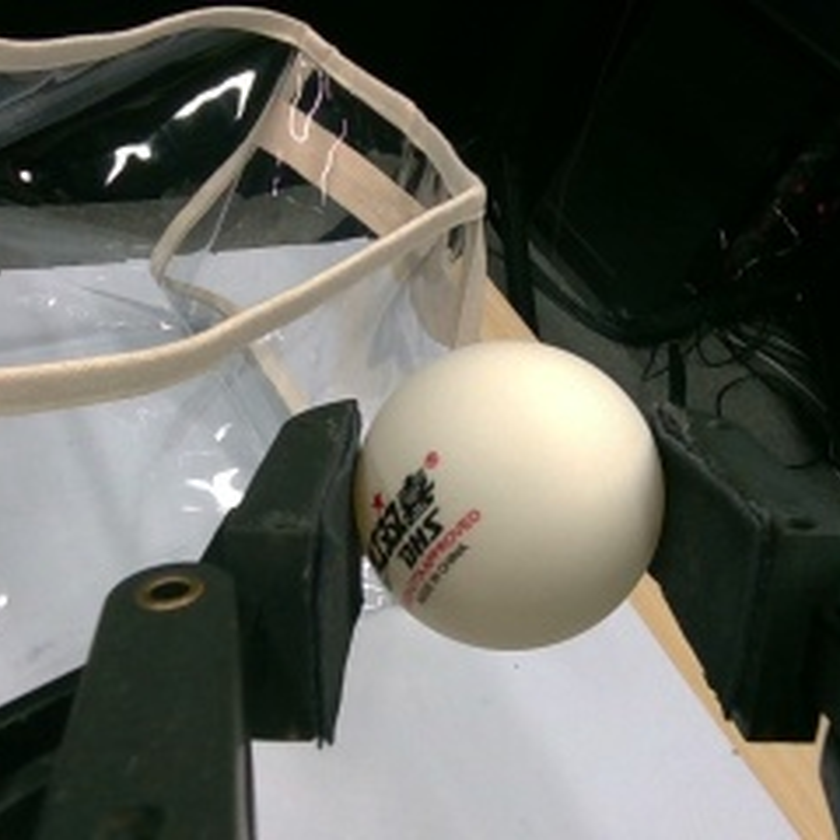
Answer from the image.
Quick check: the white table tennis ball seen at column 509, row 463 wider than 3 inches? No.
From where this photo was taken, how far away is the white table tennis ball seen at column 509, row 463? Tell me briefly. Roughly 3.3 inches from the viewpoint.
